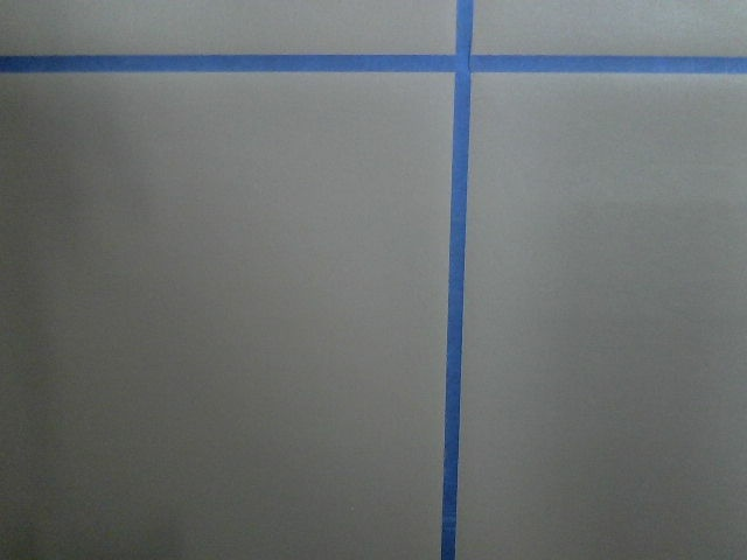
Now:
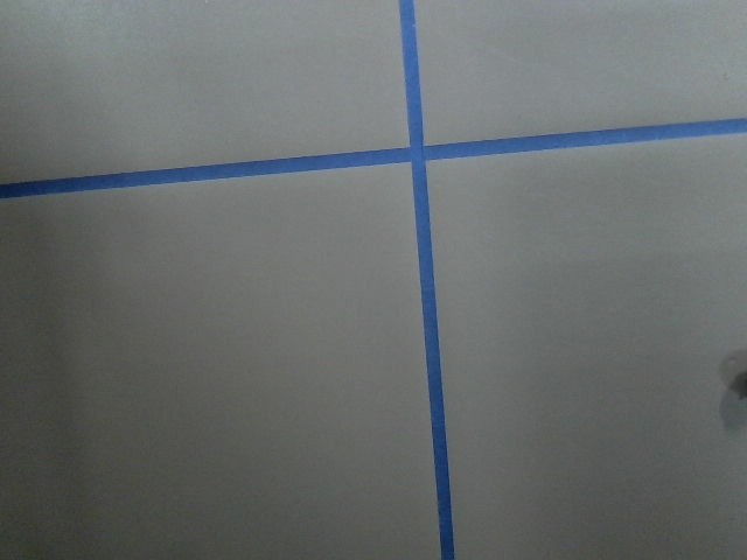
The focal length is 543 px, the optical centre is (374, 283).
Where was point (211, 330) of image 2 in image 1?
[212, 246]
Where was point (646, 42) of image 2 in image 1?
out of view
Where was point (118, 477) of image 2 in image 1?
[95, 402]
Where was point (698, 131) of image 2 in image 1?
out of view
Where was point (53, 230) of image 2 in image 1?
[35, 115]
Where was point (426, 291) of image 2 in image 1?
[456, 221]
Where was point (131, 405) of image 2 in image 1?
[115, 323]
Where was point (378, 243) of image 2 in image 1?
[408, 162]
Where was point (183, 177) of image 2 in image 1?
[192, 67]
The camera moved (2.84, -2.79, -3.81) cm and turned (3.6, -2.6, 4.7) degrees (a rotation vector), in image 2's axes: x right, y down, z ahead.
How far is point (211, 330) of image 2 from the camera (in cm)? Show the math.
Match in image 1: (212, 246)
Lens distortion: small
Corrected for the turn = (212, 246) rotated by (-3.6, 2.6, -4.7) degrees = (238, 293)
Parallax in y = 293 - 330 = -37 px
Pixels from centre = 293 - 283 = 10 px
Depth = (focal length × move down - pixels from centre × move ahead) / parallax = (543 × (-2.79) - 10 × (-3.81)) / (-37) = (-1514.97 - (-38.1)) / (-37) = -1476.87 / (-37) = 39.9 cm
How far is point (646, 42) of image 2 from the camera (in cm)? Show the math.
Match in image 1: out of view, so can't triangulate
Estimated depth ≈ 35.5 cm
